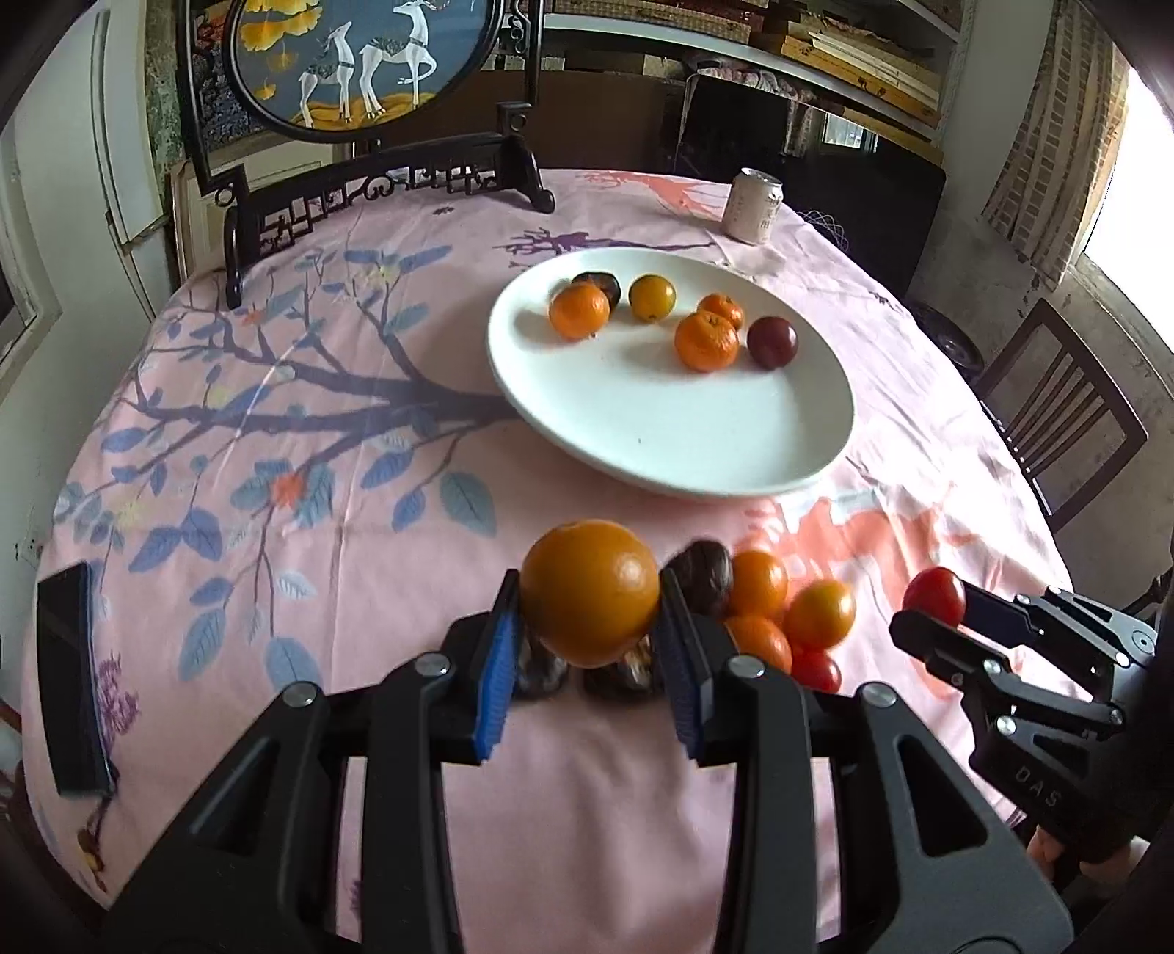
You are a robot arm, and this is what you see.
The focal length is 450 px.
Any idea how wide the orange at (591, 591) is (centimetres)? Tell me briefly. Just about 3.3 centimeters.
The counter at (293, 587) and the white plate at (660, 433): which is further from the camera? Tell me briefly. The white plate, I'd say.
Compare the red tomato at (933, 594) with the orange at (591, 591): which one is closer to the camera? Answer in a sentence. That's the orange.
